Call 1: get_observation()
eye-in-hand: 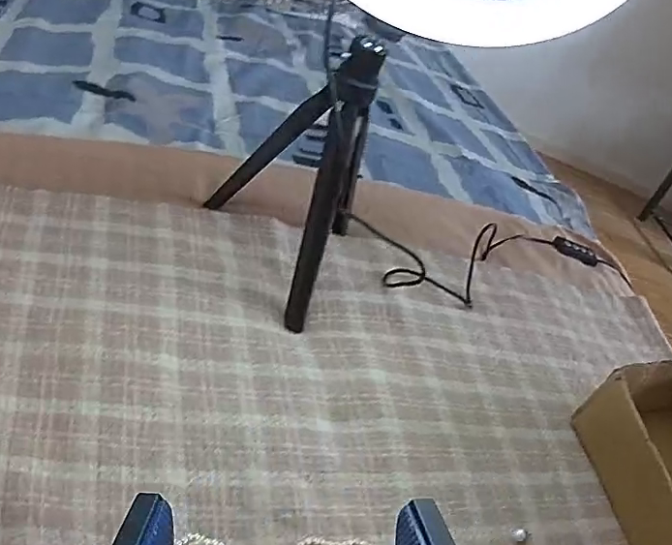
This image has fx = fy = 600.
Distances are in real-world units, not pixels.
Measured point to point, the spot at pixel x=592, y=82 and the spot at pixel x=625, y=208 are 48 centimetres apart.
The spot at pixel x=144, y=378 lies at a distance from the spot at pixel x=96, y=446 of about 6 centimetres.
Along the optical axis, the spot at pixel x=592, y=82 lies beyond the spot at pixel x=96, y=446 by 157 centimetres.
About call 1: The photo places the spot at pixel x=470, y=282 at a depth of 55 centimetres.
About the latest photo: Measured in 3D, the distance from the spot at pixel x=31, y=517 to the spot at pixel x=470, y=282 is 42 centimetres.
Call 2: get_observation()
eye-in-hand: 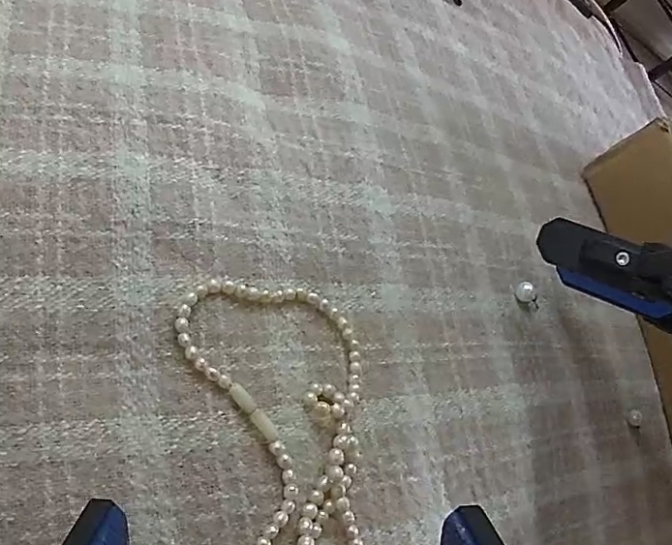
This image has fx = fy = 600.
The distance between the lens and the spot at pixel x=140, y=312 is 16 centimetres.
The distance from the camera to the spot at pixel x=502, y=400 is 22 centimetres.
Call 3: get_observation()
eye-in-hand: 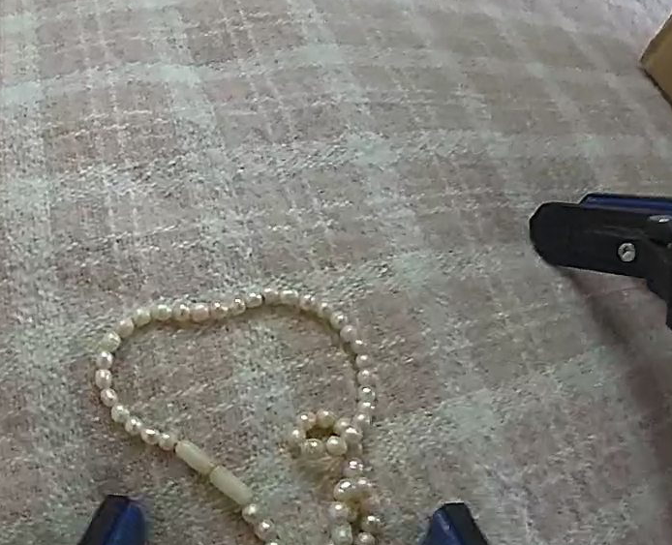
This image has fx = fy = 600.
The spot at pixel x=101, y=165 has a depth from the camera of 14 centimetres.
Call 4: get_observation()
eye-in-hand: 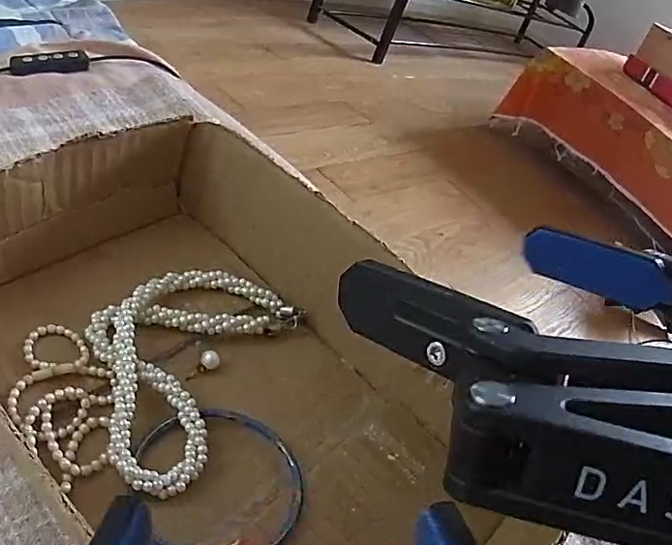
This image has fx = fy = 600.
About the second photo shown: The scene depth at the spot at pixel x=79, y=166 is 16 centimetres.
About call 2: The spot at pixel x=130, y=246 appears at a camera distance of 16 centimetres.
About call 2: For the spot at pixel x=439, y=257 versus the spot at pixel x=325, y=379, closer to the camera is the spot at pixel x=325, y=379.
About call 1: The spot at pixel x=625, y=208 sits 204 centimetres from the camera.
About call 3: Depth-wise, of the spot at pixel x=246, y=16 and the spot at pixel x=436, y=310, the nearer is the spot at pixel x=436, y=310.
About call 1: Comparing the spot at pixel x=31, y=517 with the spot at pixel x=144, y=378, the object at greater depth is the spot at pixel x=144, y=378.
